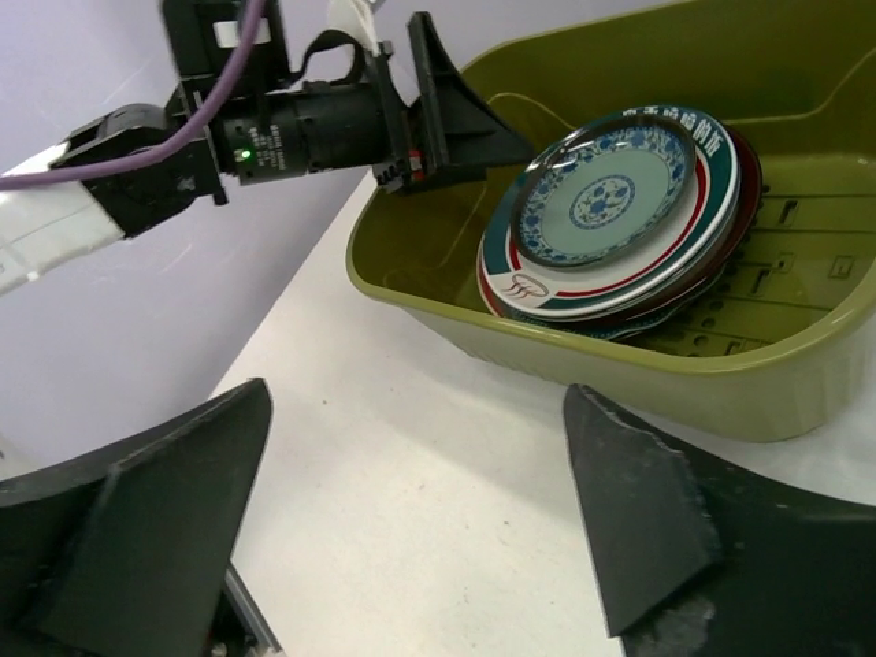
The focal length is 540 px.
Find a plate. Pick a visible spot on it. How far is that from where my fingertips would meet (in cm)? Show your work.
Where the fingertips would meet: at (415, 396), depth ~ 14.9 cm
Plate: at (600, 190), depth ~ 42.8 cm
Ahead = object depth - fingertip depth = 42.8 - 14.9 = 27.9 cm
Right of the fingertips ~ 13.6 cm
Down from the fingertips ~ -13.3 cm
Straight-line distance = sqrt(ahead**2 + right**2 + down**2) = sqrt(27.9**2 + 13.6**2 + (-13.3)**2) = 33.8 cm
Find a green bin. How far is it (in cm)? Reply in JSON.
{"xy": [761, 362], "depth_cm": 22.8}
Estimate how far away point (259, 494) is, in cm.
64.3
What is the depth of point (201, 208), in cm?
78.2
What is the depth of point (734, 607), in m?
0.066
